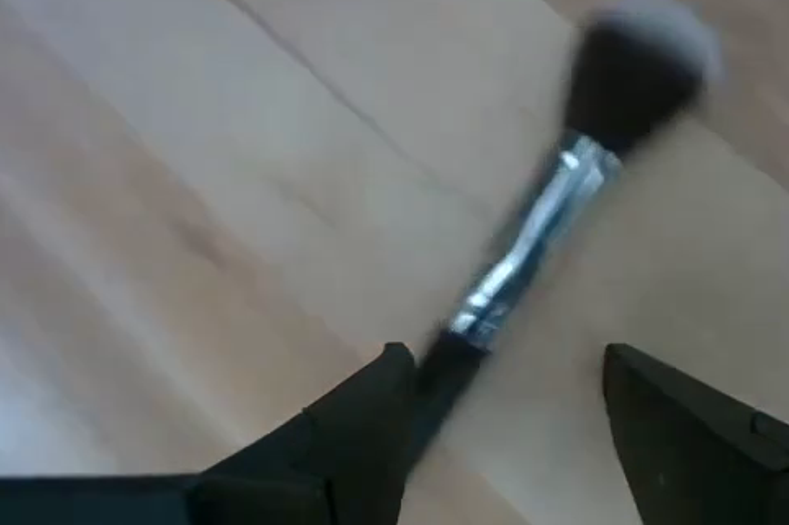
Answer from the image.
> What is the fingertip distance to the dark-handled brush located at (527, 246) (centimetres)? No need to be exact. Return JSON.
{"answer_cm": 3}
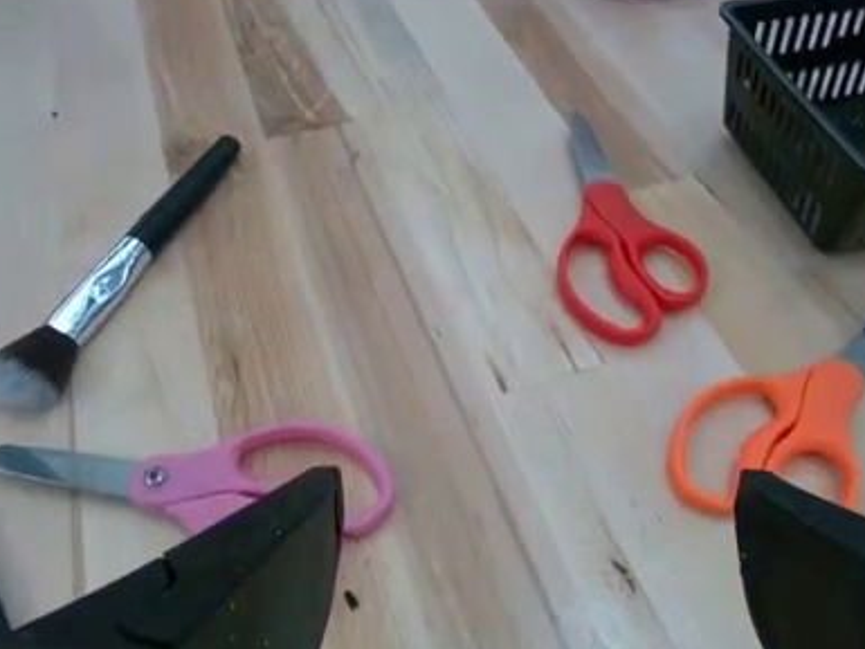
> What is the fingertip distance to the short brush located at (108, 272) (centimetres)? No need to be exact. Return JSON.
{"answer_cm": 22}
